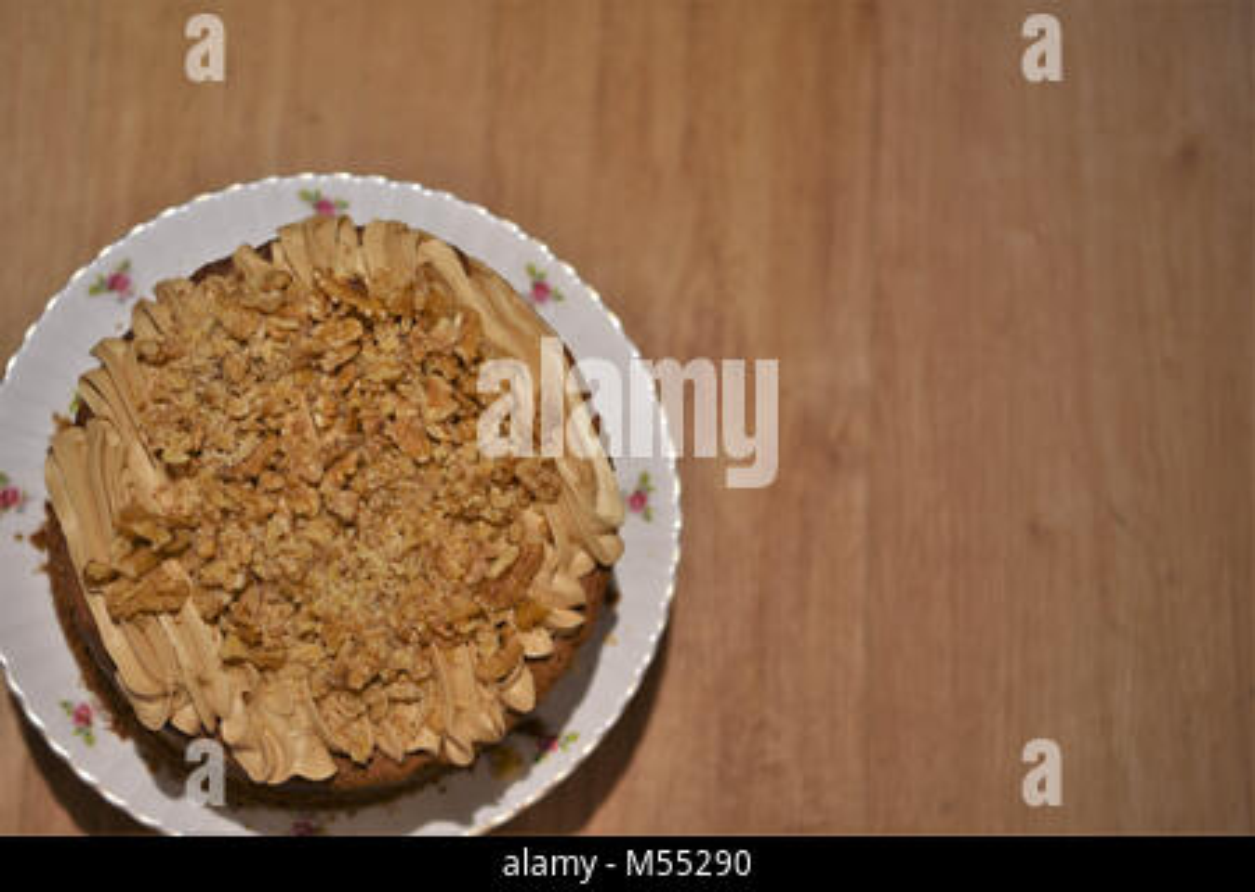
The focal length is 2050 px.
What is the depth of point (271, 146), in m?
0.836
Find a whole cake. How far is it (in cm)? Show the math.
Pixel: (324, 514)
Opposite edges: (280, 229), (375, 793)
Size in the image = √((375 - 280)² + (793 - 229)²) = 572 px
Physical size ≈ 20.0 cm
Distance from the camera = focal length × physical size / size in the image = 2050 × 20.0 / 572 = 71.7 cm
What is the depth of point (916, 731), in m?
0.840
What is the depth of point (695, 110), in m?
0.858
